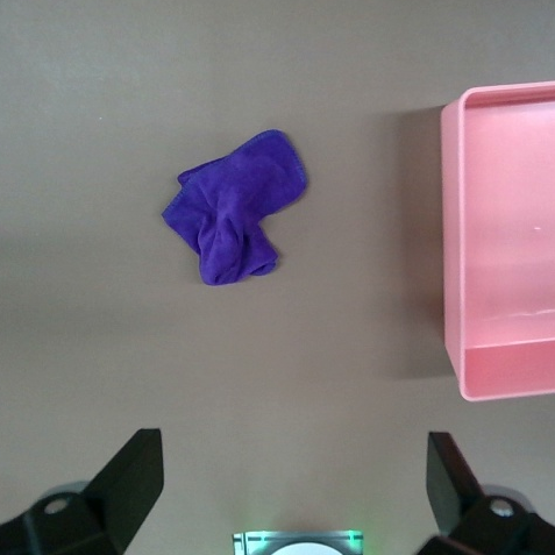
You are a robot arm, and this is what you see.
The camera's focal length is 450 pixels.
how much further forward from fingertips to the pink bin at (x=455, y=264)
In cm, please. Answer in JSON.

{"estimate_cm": 31.4}

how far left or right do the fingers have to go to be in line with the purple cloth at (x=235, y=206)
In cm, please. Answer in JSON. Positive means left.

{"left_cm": 8.6}

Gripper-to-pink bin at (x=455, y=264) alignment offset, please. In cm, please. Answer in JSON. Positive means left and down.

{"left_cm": -14.6, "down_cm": -3.7}

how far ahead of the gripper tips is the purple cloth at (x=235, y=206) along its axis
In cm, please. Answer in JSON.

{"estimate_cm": 32.7}

